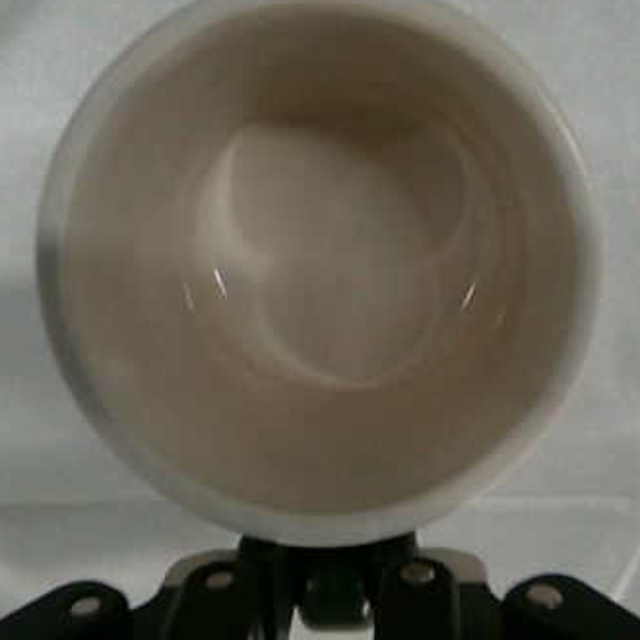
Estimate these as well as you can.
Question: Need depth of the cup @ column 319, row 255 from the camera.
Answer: 19.9 centimeters.

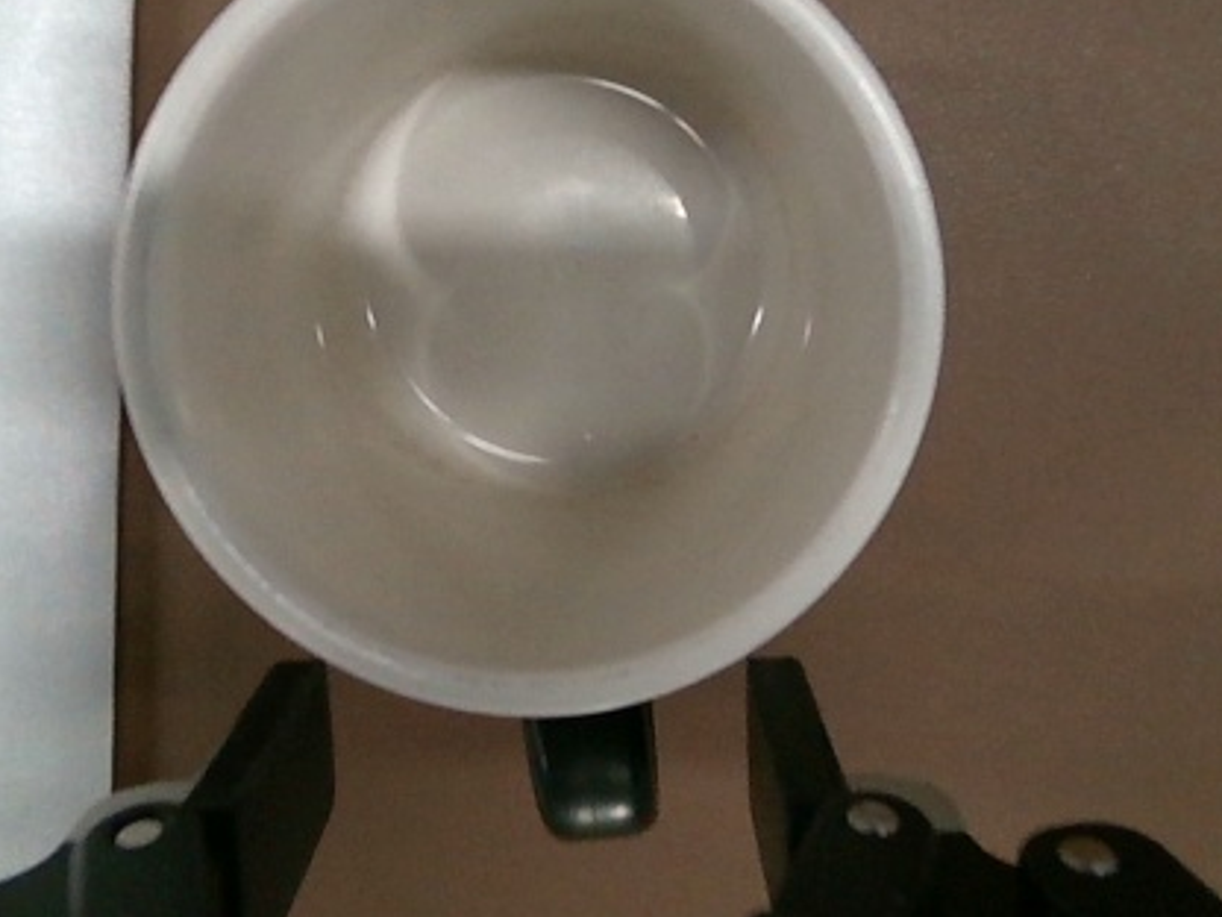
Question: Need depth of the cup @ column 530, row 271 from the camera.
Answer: 21.2 centimeters.

